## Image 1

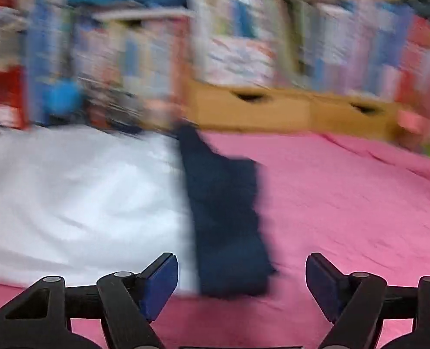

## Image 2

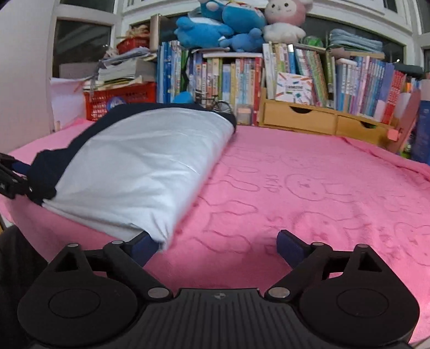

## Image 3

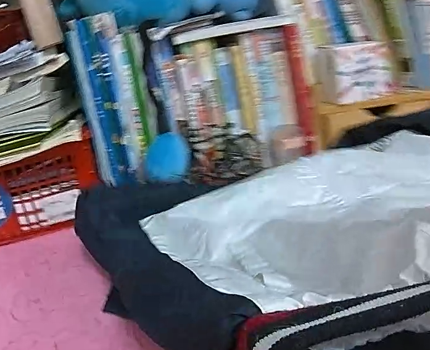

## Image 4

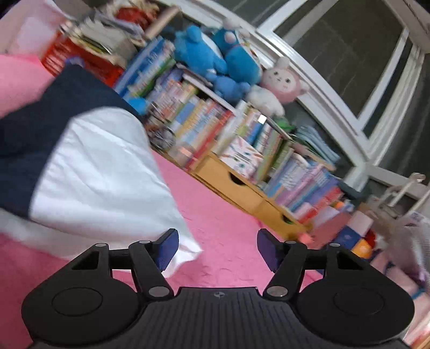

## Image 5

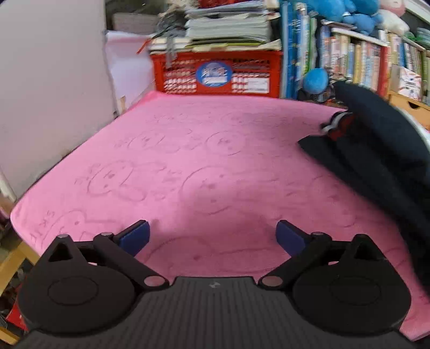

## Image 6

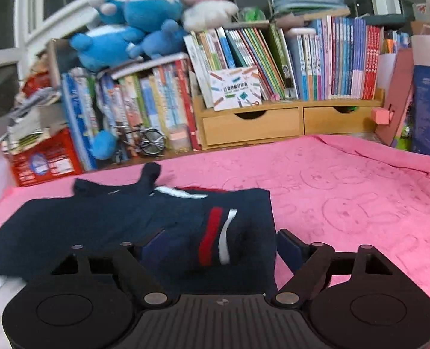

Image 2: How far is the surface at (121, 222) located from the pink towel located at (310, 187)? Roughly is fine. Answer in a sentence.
distance from the surface at (121, 222) to the pink towel located at (310, 187) is roughly 22 cm

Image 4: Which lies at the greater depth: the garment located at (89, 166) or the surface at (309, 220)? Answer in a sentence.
Measured from the camera, the farther of the garment located at (89, 166) and the surface at (309, 220) is the surface at (309, 220).

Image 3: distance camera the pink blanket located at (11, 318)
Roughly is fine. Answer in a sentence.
From where the picture was taken, the pink blanket located at (11, 318) is about 38 cm away.

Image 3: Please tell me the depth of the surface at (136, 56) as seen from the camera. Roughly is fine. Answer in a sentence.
The surface at (136, 56) has a depth from the camera of 64 cm.

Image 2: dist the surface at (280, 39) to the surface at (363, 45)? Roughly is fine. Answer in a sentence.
Between the surface at (280, 39) and the surface at (363, 45), the distance is 31 cm.

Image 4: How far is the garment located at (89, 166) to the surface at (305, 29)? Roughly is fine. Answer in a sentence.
The segment joining the garment located at (89, 166) and the surface at (305, 29) has a length of 98 cm.

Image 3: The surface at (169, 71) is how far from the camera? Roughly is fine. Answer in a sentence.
By my estimate, the surface at (169, 71) is 66 cm from the camera.

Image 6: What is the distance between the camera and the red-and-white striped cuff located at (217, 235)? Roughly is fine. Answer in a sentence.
The depth of the red-and-white striped cuff located at (217, 235) is 20 cm.

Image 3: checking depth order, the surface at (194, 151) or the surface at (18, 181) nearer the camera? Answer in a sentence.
Looking at the surface at (194, 151) and the surface at (18, 181), what sits nearer the lens is the surface at (18, 181).

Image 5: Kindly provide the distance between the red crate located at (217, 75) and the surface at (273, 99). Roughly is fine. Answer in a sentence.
The straight-line distance between the red crate located at (217, 75) and the surface at (273, 99) is 16 cm.

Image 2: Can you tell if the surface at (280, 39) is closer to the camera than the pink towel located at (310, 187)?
Nope

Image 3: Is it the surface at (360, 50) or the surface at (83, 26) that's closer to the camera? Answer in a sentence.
Comparing how far the surface at (360, 50) and the surface at (83, 26) are from the camera, the nearer is the surface at (83, 26).

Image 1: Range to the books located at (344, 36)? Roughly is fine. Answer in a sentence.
The distance from the camera to the books located at (344, 36) is 57 cm.

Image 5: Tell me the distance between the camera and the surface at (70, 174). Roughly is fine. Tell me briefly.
The surface at (70, 174) is at a depth of 23 cm.

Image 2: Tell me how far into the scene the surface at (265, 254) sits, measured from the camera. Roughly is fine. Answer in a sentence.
The surface at (265, 254) has a depth from the camera of 14 cm.

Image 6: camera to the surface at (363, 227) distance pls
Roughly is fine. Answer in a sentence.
From where the picture was taken, the surface at (363, 227) is about 21 cm away.

